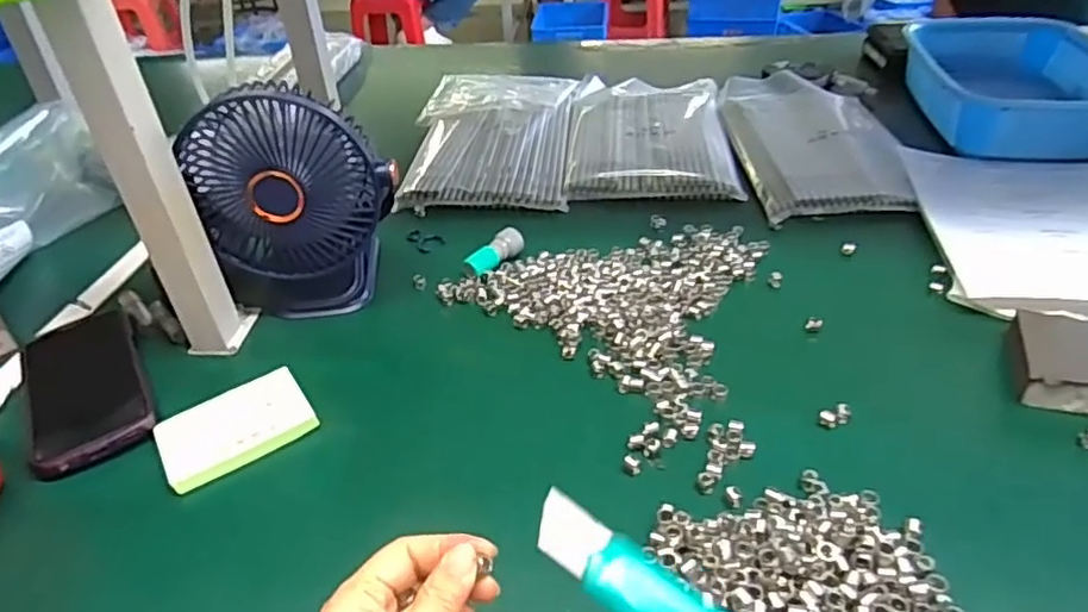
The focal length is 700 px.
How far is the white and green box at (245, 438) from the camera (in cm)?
48.2
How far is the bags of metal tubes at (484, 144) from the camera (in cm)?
84.5
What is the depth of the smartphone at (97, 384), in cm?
52.6
